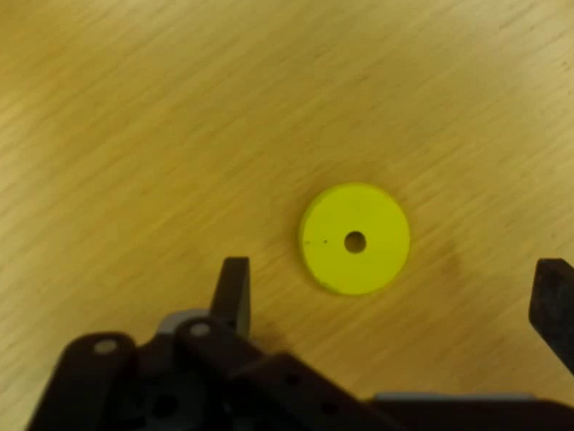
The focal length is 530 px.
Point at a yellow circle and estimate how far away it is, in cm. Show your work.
Location: (354, 267)
Opposite edges: (300, 248), (410, 229)
Size in pixels = √((410 - 300)² + (248 - 229)²) = 112 px
True size ≈ 3.7 cm
Depth = focal length · true size / size in pixels = 530 · 3.7 / 112 = 17.5 cm
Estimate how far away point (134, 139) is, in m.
0.175
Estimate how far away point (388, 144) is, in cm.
18.1
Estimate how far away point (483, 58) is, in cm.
17.9
